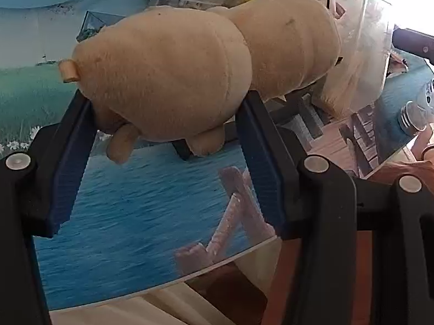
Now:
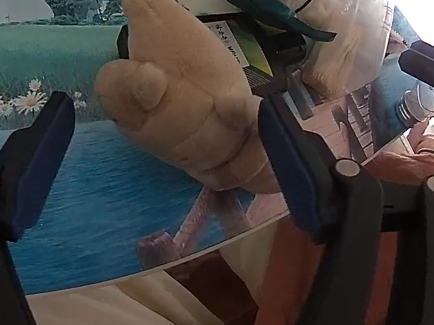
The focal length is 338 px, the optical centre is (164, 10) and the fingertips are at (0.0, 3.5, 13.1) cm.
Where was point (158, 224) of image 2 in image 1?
[192, 236]
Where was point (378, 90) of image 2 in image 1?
[381, 107]
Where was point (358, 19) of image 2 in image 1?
[360, 45]
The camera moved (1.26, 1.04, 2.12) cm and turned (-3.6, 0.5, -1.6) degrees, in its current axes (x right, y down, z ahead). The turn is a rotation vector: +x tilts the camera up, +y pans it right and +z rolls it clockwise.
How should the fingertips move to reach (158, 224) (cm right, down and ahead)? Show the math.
Same point in image 1: (192, 236)
Lens distortion: too large to triangulate
Depth by eye ≈ 13.0 cm
Right of the camera ≈ -0.3 cm
Down from the camera ≈ 9.6 cm
From the fingertips = (right, down, depth) − fingertips = (-0.3, 9.6, 13.0) − (0.0, 3.5, 13.1) = (-0.3, 6.1, -0.1) cm
Is that point where the fingertips would close? no
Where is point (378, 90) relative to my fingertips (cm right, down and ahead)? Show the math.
Same point in image 1: (381, 107)
Lens distortion: too large to triangulate
Depth by eye ≈ 23.9 cm
Right of the camera ≈ 18.1 cm
Down from the camera ≈ 6.8 cm
From the fingertips = (right, down, depth) − fingertips = (18.1, 6.8, 23.9) − (0.0, 3.5, 13.1) = (18.1, 3.3, 10.8) cm
Is that point where the fingertips would close? no
